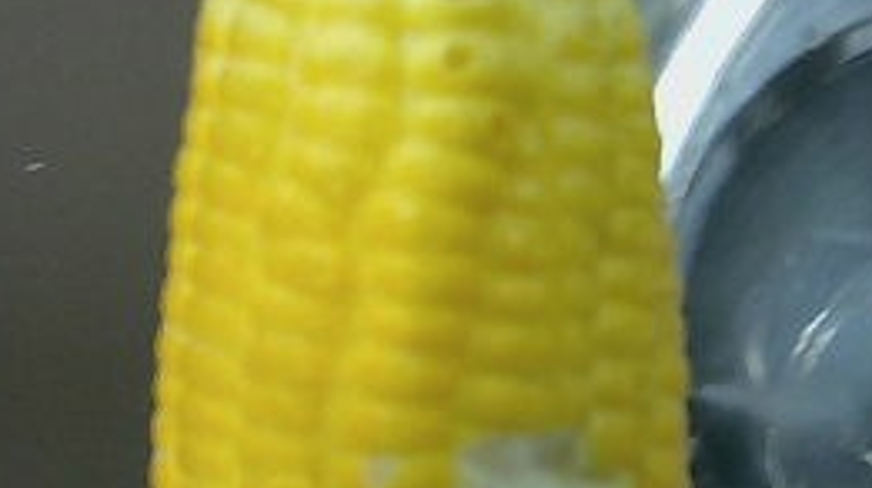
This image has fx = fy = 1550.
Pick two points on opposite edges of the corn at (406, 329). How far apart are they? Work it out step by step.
Actual span ≈ 4.6 cm
Opposite edges: (162, 329), (676, 329)
Apparent span = 676 − 162 = 514 px
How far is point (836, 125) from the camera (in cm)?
33.6
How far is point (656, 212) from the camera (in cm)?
13.3
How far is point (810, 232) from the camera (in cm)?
34.3
